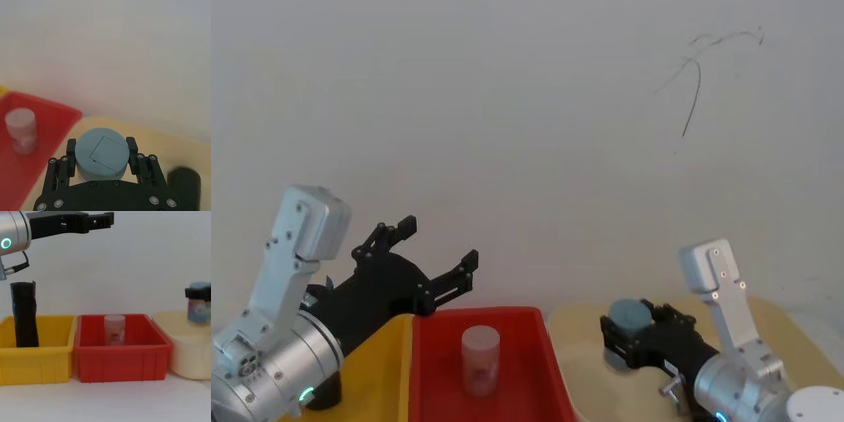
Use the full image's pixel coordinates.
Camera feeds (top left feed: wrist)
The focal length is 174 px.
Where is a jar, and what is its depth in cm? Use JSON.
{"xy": [102, 153], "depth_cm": 15.0}
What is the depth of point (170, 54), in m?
0.337
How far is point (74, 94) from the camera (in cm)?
46.5
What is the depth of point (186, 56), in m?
0.330
